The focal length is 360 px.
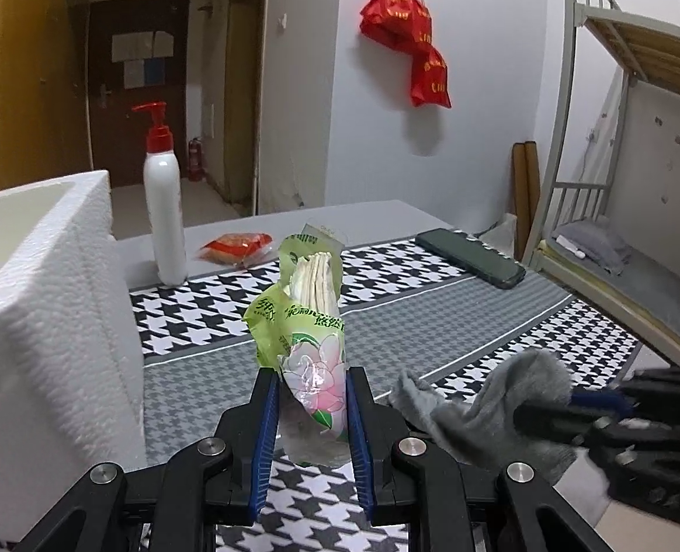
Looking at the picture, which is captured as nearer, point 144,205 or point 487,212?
point 487,212

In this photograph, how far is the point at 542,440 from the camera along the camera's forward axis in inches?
5.58

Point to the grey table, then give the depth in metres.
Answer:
(366, 215), 0.627 metres

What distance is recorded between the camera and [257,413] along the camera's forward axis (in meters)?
0.092

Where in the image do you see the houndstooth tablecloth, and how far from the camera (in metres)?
(483, 323), 0.369 metres

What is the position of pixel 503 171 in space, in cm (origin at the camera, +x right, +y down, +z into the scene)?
(105.8, -67.0, 208.0)

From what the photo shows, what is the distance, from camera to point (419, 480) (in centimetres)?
6.9

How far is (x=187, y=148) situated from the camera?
343.5cm

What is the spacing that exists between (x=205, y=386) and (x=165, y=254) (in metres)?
0.167

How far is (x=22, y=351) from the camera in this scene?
0.073m

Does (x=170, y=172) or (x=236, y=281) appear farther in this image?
(x=236, y=281)

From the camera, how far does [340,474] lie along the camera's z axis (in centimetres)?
20.6

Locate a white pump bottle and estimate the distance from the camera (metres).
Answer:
[165,218], 0.334 metres

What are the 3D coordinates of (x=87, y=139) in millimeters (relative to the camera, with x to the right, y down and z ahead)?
(-2476, -1391, 2744)

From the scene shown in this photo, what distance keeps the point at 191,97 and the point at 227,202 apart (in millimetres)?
1414

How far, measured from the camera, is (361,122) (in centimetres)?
142.5

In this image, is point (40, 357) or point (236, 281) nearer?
point (40, 357)

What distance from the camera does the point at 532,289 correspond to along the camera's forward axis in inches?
17.70

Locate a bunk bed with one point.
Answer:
(658, 72)

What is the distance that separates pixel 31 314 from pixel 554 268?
1582 mm

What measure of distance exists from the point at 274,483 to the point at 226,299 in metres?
0.214
